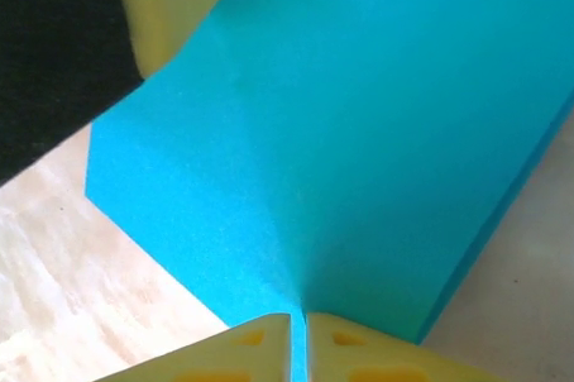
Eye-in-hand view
fingers to the paper located at <398, 92> forward along the gripper's axis (centimetres) = 0.5
wrist frame vert delta from the gripper's centerline to the paper located at <398, 92> (centimetres) = up: 4.6
the paper located at <398, 92> left/right of gripper = right
